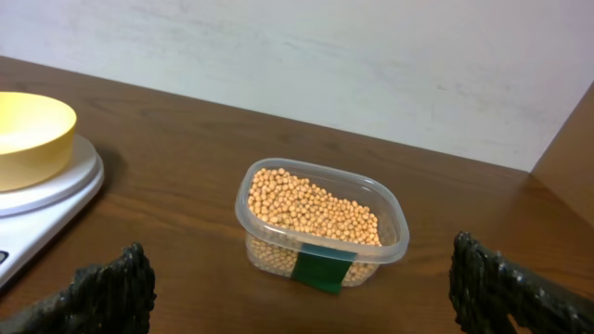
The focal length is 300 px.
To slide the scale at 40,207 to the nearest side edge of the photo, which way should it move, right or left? left
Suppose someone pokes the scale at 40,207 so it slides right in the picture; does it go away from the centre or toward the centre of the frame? toward the centre
